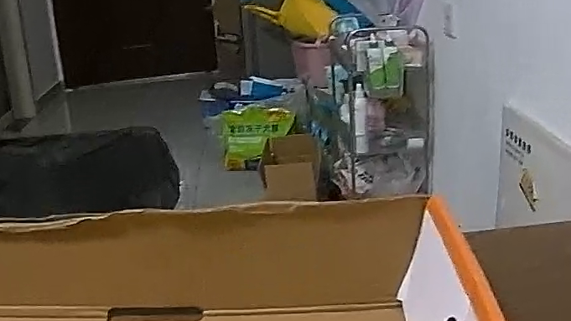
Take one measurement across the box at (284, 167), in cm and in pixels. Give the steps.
Physical span ~ 18.4 cm
Edge pixels: (261, 167), (319, 167)
Span in pixels = 319 - 261 = 58 px
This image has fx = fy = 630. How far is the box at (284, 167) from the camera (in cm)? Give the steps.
Distance = focal length * physical span / span in pixels = 630 * 18.4 / 58 = 199.9 cm
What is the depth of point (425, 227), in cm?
32.8
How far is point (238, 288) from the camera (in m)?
0.36
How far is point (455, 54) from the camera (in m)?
1.59
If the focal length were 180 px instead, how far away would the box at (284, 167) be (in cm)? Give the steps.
Distance = focal length * physical span / span in pixels = 180 * 18.4 / 58 = 57.1 cm
